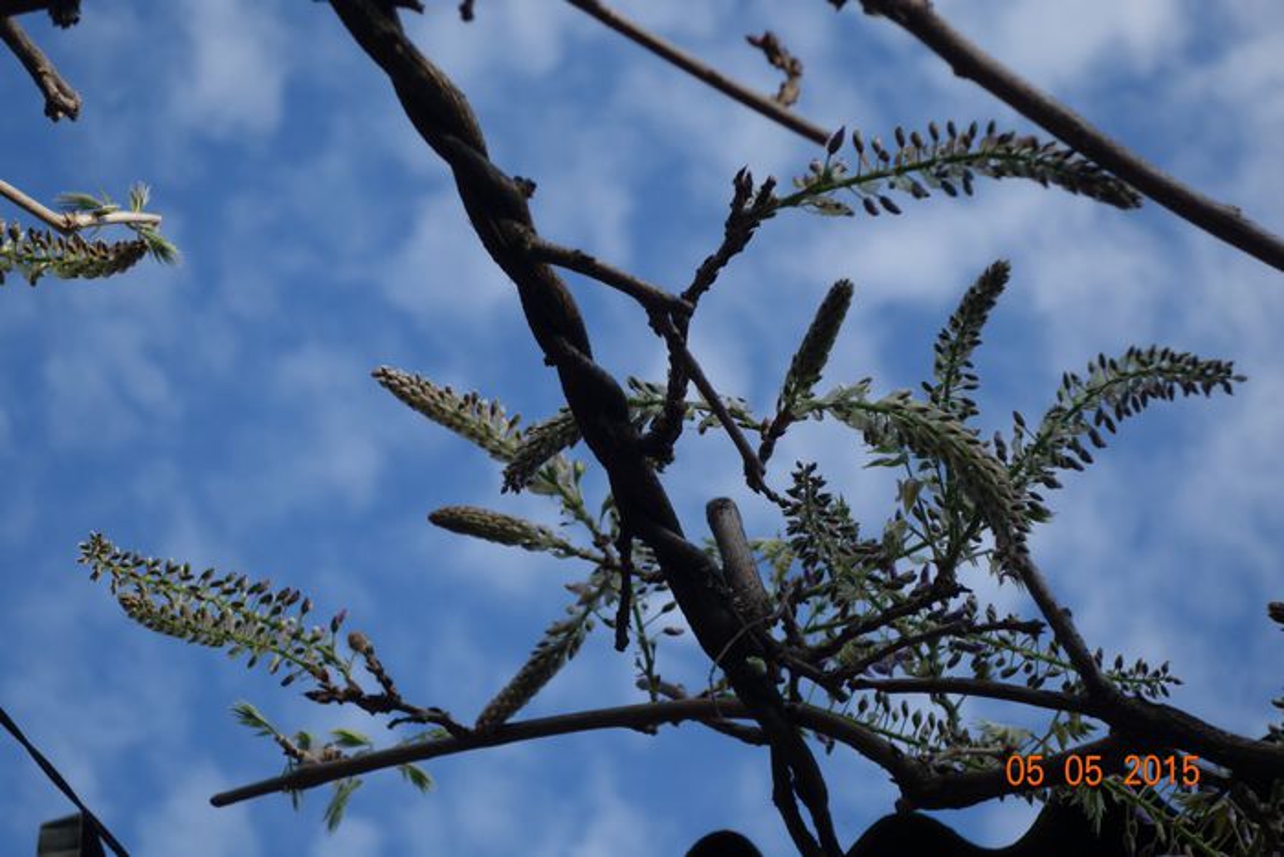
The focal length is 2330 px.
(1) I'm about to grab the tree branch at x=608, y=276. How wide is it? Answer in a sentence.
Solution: The real-world width of the tree branch at x=608, y=276 is close to 0.01 meters.
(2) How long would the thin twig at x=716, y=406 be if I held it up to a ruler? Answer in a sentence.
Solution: The span of the thin twig at x=716, y=406 along its longest direction is 0.13 meters.
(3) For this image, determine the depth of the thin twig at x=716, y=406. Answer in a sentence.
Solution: Looking through the camera, the thin twig at x=716, y=406 is about 1.34 meters away.
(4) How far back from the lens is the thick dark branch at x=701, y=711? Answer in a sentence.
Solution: The distance from the camera to the thick dark branch at x=701, y=711 is 1.58 meters.
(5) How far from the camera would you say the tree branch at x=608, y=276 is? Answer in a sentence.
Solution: In camera coordinates, the tree branch at x=608, y=276 has a depth of 1.30 meters.
